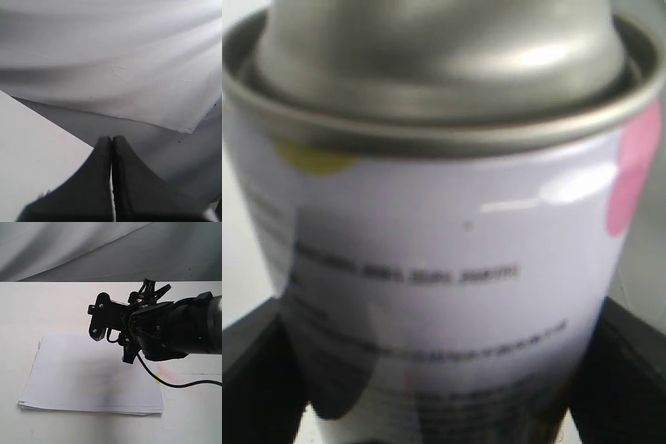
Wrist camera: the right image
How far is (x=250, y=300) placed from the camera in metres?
0.21

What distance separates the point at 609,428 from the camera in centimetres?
9.4

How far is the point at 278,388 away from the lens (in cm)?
9.5

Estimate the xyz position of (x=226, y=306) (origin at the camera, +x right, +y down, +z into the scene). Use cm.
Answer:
(-9.7, 3.8, 20.4)

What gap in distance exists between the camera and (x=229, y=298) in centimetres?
20.5

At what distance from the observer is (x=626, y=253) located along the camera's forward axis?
81.2cm

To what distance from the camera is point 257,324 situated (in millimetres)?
92

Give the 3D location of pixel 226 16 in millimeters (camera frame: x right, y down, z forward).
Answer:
(-100, -94, 205)

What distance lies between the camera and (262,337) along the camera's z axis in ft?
0.29

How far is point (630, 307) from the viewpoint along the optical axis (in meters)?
0.85

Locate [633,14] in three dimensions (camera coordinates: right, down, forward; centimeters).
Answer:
(26.5, -29.1, 64.1)

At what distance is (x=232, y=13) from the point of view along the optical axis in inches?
8.16
